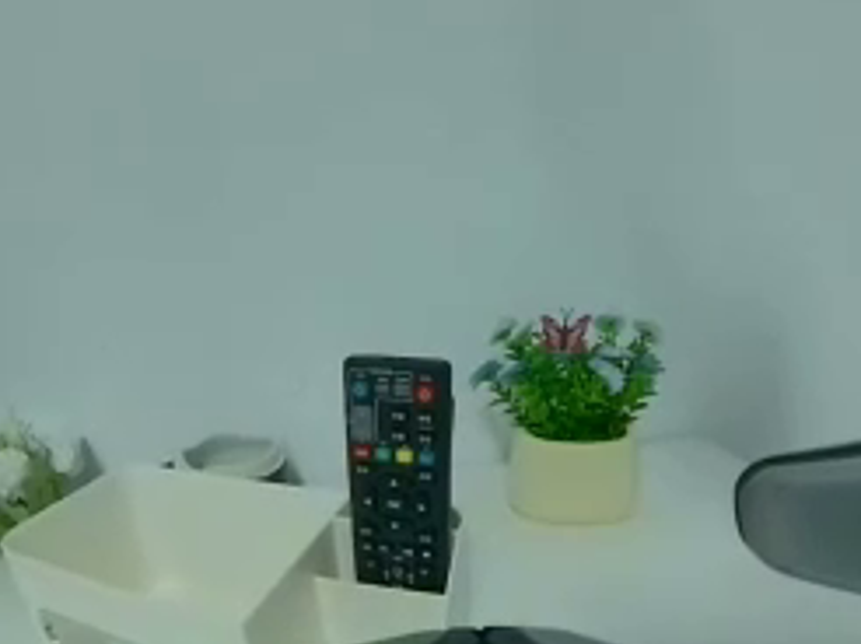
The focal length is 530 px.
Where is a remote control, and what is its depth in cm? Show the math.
Position in the image: (393, 397)
Edges: (351, 476), (449, 476)
Size in the image = 449 - 351 = 98 px
Physical size ≈ 4.7 cm
Distance from the camera = focal length * physical size / size in the image = 530 * 4.7 / 98 = 25.4 cm
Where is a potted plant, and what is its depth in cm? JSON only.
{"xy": [572, 379], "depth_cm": 44.9}
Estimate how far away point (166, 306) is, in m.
0.448
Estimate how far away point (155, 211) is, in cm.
42.2
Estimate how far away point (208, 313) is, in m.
0.461
